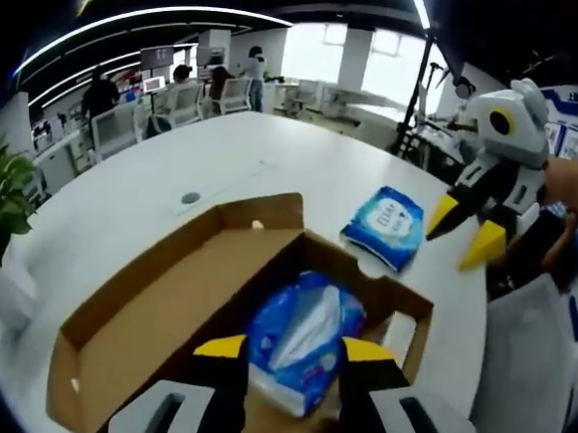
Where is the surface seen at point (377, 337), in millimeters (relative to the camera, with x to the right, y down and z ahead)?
(90, 120, 173)

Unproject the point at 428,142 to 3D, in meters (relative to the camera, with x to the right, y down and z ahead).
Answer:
(0.593, -0.339, 0.729)

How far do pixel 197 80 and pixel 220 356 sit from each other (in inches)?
145.05

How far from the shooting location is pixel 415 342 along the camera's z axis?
0.14 m

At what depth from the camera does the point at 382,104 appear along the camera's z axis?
3716mm

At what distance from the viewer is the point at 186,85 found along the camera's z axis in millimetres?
1750

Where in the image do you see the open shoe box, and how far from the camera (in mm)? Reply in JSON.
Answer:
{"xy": [154, 319], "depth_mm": 147}

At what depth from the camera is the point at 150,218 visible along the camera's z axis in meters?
0.34

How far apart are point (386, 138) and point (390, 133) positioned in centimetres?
7.4

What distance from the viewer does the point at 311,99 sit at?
159.03 inches

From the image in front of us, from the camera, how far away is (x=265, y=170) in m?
0.50

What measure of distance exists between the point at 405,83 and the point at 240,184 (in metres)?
4.64

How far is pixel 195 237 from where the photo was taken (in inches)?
10.86

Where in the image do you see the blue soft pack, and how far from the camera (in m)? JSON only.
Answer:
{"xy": [301, 338], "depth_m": 0.161}

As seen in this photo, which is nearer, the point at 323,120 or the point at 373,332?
the point at 373,332

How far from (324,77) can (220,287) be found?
5.13 metres

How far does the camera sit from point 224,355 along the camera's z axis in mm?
72

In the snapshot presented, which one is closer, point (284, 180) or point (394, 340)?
point (394, 340)

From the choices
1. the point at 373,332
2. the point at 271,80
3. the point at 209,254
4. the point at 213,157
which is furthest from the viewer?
the point at 271,80
